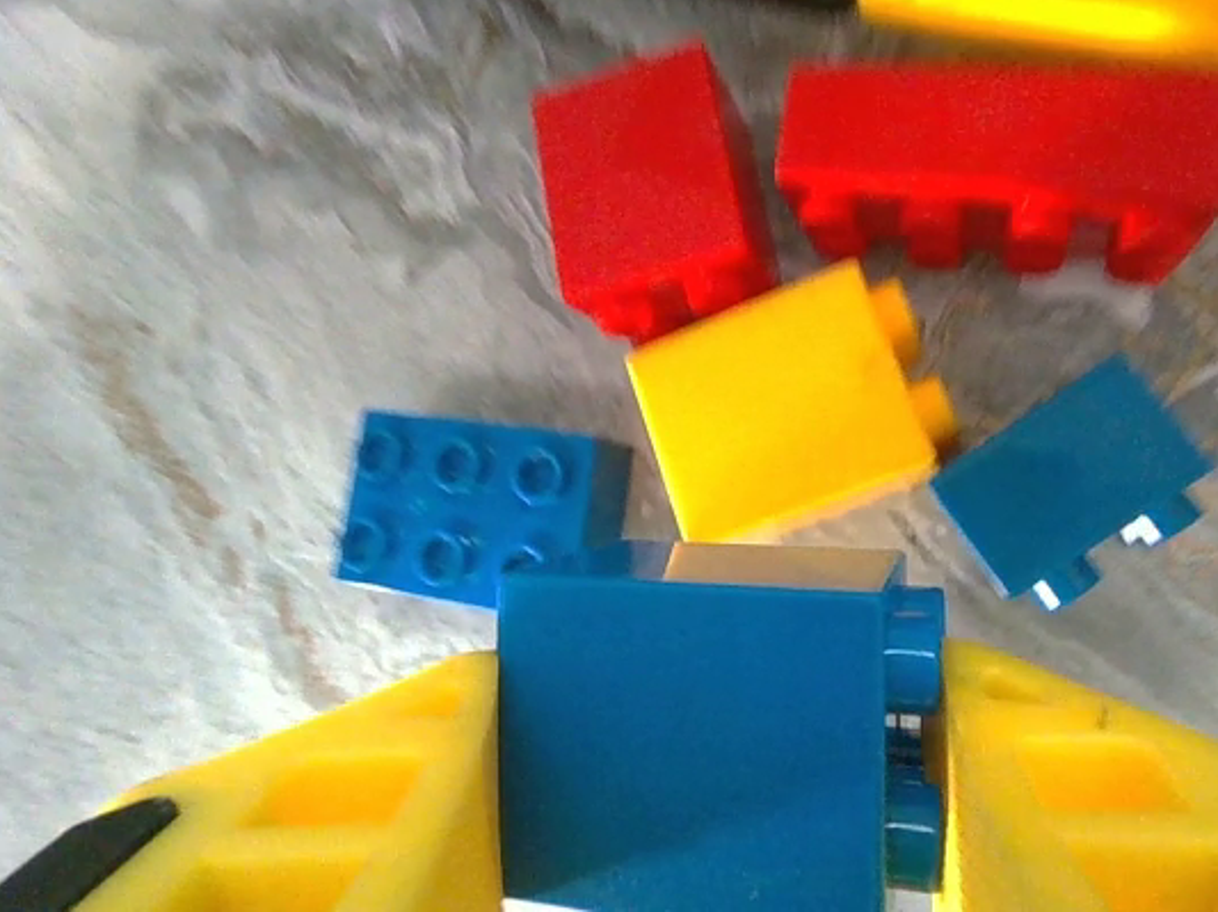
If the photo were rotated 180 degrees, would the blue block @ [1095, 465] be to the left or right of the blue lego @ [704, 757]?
left
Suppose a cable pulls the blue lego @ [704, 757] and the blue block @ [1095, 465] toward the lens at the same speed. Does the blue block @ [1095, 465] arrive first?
no
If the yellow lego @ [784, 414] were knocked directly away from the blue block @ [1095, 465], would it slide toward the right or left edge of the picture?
left
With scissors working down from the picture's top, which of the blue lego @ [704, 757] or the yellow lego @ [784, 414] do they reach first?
the yellow lego
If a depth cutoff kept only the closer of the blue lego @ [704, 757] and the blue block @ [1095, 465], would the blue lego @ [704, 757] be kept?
yes
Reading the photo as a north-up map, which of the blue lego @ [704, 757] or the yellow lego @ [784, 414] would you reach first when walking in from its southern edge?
the blue lego
